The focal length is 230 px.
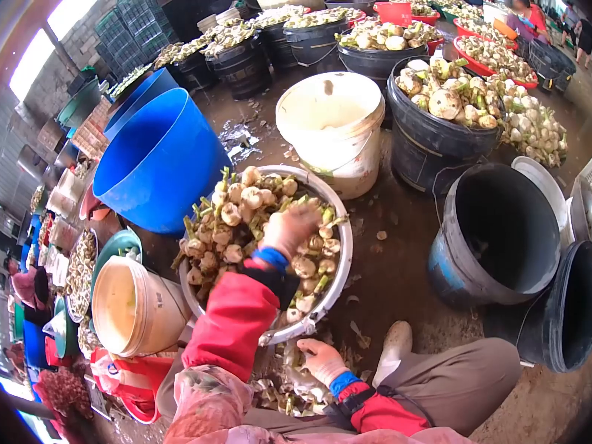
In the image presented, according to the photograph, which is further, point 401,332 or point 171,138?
point 171,138

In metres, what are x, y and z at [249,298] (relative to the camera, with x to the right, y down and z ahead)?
(-0.065, 0.108, 0.302)

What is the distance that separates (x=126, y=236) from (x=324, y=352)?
1078 mm

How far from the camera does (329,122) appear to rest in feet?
2.430

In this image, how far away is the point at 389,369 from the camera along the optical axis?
448 millimetres

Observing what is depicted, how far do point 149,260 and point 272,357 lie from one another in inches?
30.91

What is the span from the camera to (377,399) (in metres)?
0.289

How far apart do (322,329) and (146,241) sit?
1.005 metres

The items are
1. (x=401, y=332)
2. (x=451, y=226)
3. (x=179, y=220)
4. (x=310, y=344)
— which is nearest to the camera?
(x=451, y=226)

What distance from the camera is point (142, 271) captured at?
1.733 feet

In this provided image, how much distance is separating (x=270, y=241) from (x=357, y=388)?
1.040 feet

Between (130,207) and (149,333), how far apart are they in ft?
1.527

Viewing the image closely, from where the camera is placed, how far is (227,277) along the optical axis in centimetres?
33.4

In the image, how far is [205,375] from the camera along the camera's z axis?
21.1 cm

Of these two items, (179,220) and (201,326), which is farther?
(179,220)

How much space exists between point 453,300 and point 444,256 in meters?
0.237

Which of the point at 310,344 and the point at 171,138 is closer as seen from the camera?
the point at 310,344

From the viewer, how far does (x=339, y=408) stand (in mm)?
313

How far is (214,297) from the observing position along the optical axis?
314mm

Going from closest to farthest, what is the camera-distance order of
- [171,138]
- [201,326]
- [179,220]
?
[201,326], [171,138], [179,220]

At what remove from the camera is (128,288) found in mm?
555

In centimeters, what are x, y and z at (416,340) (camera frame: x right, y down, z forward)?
(36.3, 36.5, 55.5)

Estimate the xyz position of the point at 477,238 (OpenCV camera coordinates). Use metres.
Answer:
(0.604, 0.062, 0.577)
